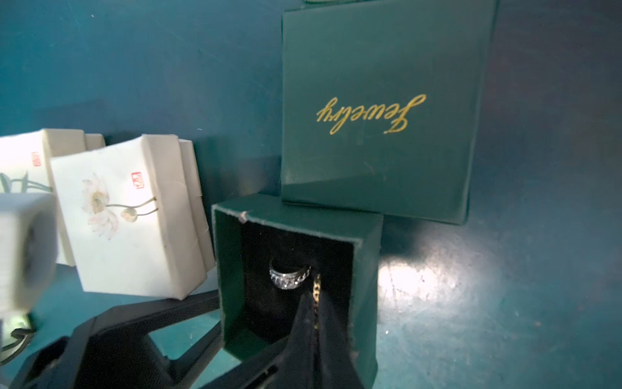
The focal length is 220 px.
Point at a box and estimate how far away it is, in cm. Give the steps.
Location: (385, 62)
Endpoints: (283, 86), (479, 112)
Span in the image = √((479 − 283)² + (112 − 86)²) = 198 px
Physical span ≈ 8.1 cm
Distance from the camera = focal length × physical span ÷ span in the image = 220 × 8.1 ÷ 198 = 9.0 cm
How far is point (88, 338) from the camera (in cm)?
10.0
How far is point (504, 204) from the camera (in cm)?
10.3
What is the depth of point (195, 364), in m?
0.126
